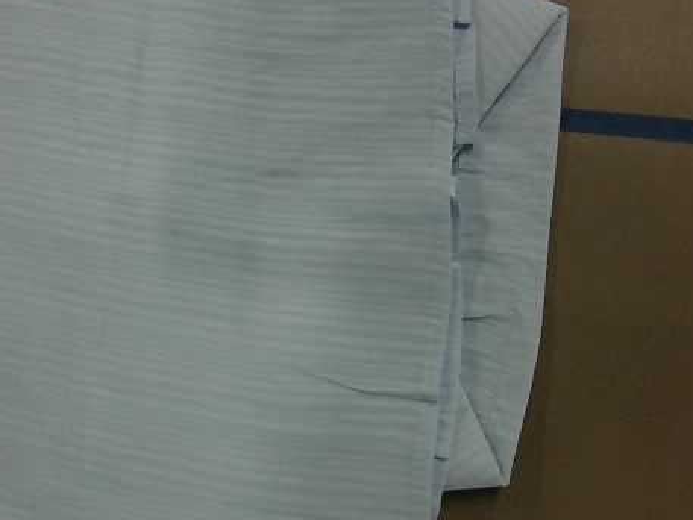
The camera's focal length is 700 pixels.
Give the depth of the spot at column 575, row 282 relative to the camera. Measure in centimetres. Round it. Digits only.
29

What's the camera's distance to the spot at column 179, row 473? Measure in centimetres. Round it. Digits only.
31

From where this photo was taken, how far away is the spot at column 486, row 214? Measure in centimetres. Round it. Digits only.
30

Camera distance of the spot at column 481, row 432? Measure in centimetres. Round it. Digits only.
28

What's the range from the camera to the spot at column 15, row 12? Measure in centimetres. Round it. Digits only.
34

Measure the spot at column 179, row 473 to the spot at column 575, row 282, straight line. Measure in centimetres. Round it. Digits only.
19

